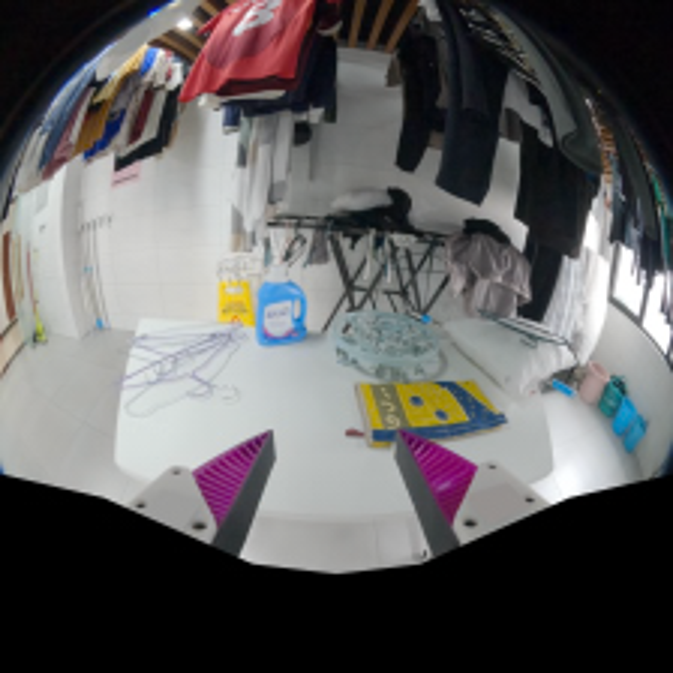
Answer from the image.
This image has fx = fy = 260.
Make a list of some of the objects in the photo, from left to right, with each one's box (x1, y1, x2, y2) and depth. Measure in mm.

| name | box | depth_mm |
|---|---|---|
| yellow package | [219, 279, 255, 327] | 1649 |
| blue detergent bottle | [255, 264, 306, 346] | 724 |
| black drying rack | [267, 213, 448, 330] | 1783 |
| gray garment | [306, 225, 330, 264] | 1459 |
| white pillow | [330, 189, 394, 213] | 1330 |
| white pillow | [445, 318, 574, 400] | 625 |
| gray garment | [445, 234, 532, 318] | 1151 |
| black pants | [520, 234, 562, 321] | 1156 |

